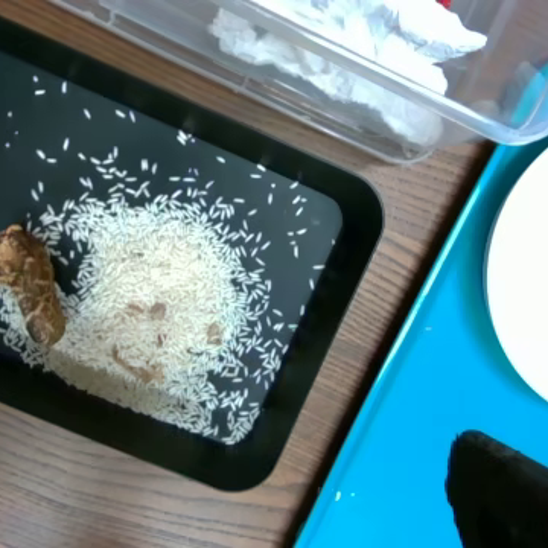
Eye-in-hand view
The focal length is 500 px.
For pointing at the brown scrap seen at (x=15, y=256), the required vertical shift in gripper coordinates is down.
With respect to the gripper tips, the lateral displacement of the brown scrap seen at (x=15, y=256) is 10.8 centimetres left.
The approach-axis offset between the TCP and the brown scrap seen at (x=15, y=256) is 17.5 centimetres.
